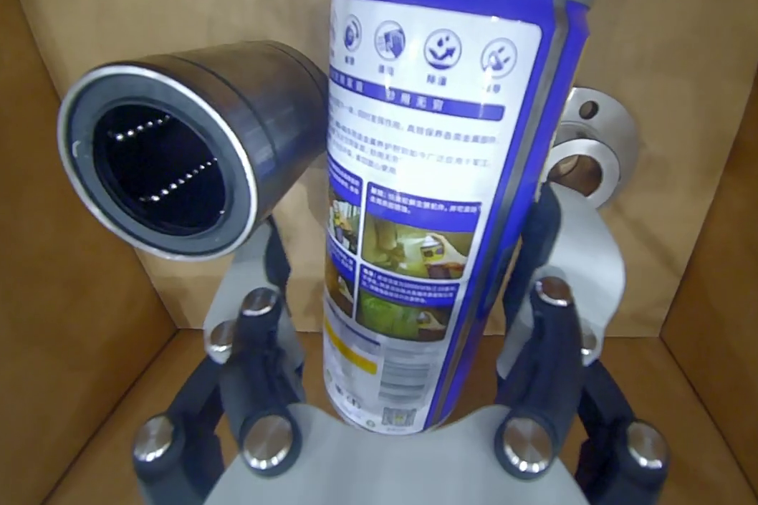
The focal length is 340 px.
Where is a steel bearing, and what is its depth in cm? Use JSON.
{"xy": [174, 157], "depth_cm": 9.4}
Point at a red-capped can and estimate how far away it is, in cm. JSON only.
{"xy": [430, 130], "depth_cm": 7.1}
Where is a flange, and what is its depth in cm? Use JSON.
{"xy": [596, 145], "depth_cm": 11.8}
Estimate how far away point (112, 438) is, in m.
0.15
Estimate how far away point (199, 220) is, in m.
0.09
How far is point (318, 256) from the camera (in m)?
0.17
